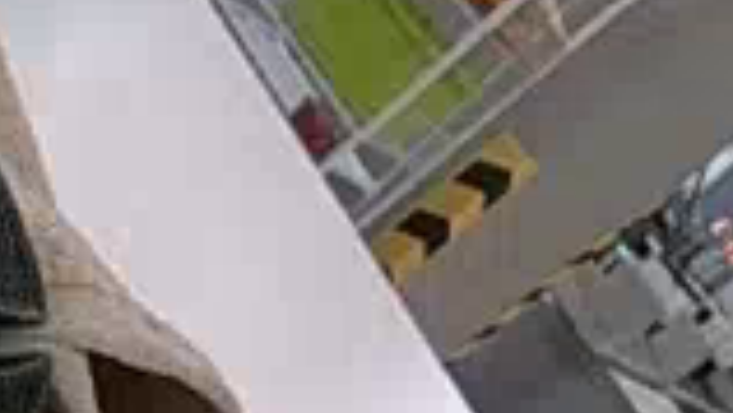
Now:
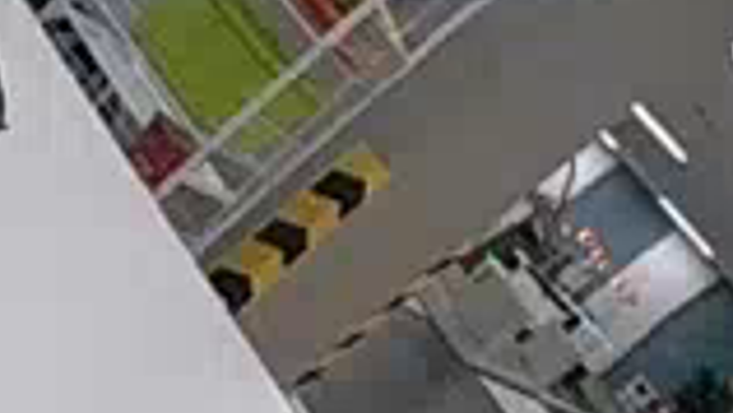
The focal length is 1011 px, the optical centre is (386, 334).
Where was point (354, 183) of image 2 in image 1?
[500, 172]
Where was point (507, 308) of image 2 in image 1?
[638, 300]
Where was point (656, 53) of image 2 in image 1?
out of view
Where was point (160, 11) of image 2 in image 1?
out of view
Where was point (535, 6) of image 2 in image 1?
out of view
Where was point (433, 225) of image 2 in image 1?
[578, 215]
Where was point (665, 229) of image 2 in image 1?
out of view
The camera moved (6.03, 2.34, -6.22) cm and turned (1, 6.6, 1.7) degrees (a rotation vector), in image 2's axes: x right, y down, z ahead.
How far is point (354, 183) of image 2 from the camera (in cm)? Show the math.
In image 1: (500, 172)
Lens distortion: small
With the camera's turn undone = (500, 172) rotated by (-1, -6.6, -1.7) degrees = (378, 189)
Shift in x = 378 - 354 = 24 px
Pixels from centre = 378 - 386 = -8 px
Depth = (focal length · move right - pixels from centre · move ahead) / shift = (1011 · 6.03 - (-8) · (-6.22)) / 24 = (6096.33 - 49.76) / 24 = 6046.57 / 24 = 251.9 cm
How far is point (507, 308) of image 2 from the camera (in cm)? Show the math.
In image 1: (638, 300)
Lens distortion: small
With the camera's turn undone = (638, 300) rotated by (-1, -6.6, -1.7) degrees = (516, 313)
Shift in x = 516 - 507 = 9 px, too small to triangulate
Depth by eye ≈ 738.5 cm
